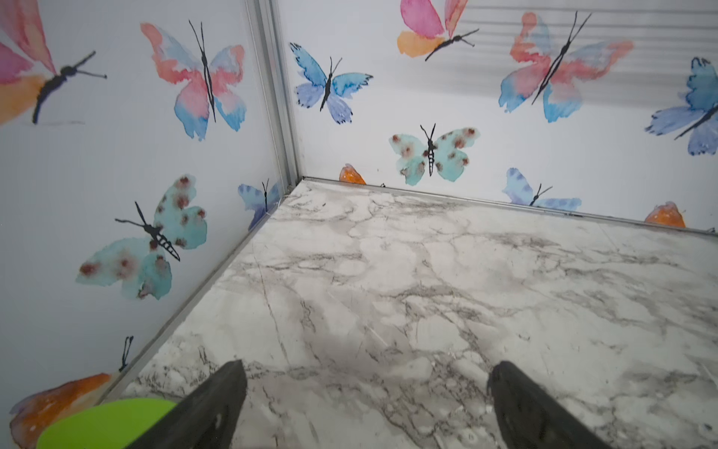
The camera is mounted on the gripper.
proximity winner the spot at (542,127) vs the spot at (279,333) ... spot at (279,333)
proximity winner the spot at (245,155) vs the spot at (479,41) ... spot at (479,41)
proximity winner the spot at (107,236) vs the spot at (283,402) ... spot at (283,402)
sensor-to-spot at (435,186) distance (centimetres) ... 49
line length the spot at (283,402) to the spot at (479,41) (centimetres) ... 47
